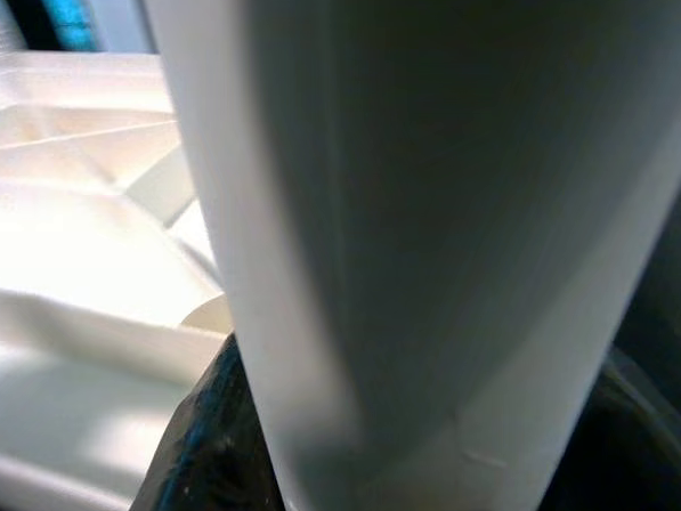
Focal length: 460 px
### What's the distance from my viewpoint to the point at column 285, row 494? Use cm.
about 6 cm

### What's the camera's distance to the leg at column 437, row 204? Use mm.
about 46 mm

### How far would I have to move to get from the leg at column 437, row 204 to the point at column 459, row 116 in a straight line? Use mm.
about 9 mm

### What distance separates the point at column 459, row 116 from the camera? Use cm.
about 4 cm

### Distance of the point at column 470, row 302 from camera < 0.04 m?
no

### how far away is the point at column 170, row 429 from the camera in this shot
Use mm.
about 63 mm

